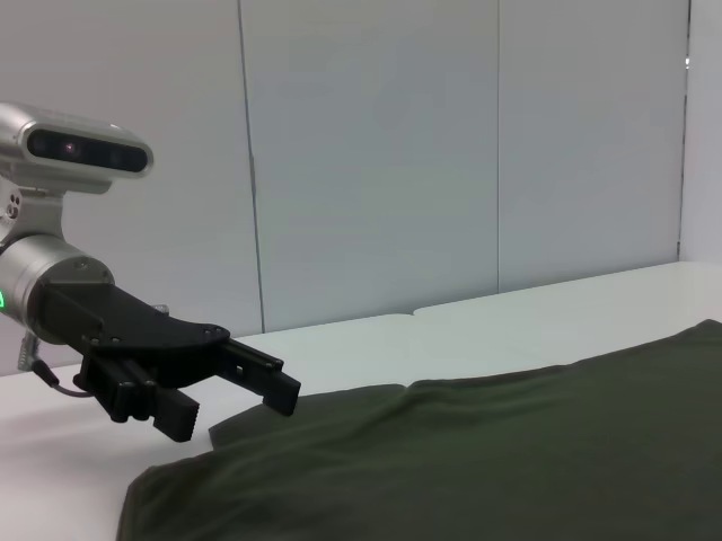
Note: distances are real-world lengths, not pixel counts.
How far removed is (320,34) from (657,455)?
0.64m

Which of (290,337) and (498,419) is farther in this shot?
(290,337)

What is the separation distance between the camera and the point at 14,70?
736mm

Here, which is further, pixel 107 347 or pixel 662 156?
pixel 662 156

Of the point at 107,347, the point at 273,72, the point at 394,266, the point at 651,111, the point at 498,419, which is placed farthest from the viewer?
the point at 651,111

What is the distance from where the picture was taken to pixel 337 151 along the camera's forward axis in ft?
3.01

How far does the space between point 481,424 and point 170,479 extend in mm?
241

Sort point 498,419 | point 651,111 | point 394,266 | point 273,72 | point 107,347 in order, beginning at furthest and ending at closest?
point 651,111 > point 394,266 > point 273,72 > point 498,419 > point 107,347

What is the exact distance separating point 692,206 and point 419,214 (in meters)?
0.55

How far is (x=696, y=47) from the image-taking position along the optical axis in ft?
3.83

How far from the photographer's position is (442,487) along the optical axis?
1.502 feet

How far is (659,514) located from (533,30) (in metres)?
0.81

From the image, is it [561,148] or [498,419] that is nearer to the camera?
[498,419]

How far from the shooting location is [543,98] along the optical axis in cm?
106.3

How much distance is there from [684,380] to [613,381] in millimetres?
64

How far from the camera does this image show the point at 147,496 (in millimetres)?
461

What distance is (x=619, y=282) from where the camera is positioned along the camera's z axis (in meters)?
1.10

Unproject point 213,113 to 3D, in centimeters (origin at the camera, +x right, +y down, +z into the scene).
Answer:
(-18.8, -19.4, 83.6)

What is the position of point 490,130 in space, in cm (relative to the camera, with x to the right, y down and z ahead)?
(18.3, -21.4, 102.7)

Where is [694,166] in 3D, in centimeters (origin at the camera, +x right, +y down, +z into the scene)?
(56.9, -18.5, 120.2)

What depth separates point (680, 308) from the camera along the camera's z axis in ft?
3.01

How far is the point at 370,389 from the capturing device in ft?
2.14

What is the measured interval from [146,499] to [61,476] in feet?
0.35
